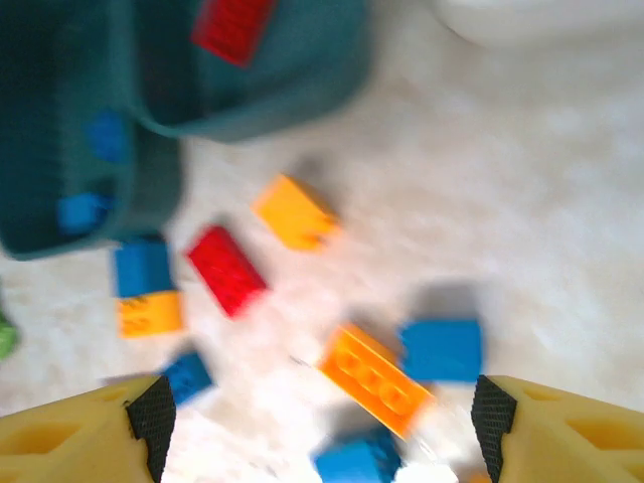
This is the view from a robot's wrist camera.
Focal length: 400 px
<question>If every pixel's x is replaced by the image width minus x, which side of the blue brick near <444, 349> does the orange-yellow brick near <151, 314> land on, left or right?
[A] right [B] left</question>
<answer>A</answer>
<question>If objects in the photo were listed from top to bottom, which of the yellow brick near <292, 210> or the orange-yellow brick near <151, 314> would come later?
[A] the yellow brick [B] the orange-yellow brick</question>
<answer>B</answer>
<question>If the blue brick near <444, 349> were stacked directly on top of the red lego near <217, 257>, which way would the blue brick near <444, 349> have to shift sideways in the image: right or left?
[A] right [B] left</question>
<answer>B</answer>
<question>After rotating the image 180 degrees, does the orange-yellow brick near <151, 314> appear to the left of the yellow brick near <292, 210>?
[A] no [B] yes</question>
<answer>A</answer>
